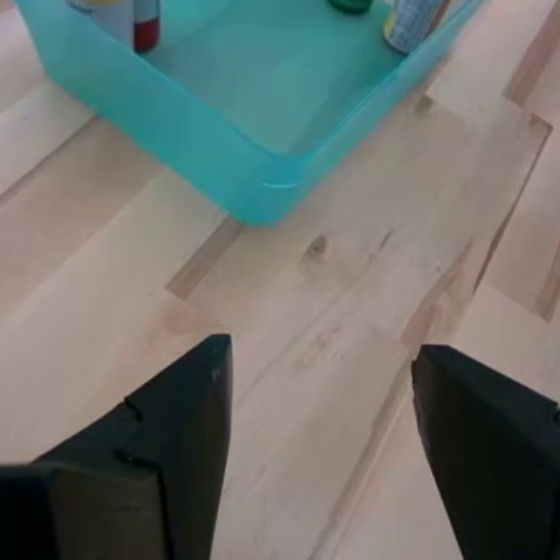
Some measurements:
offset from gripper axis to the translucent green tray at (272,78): Left by 0.016m, then up by 0.052m.
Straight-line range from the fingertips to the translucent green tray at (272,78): 0.268m.
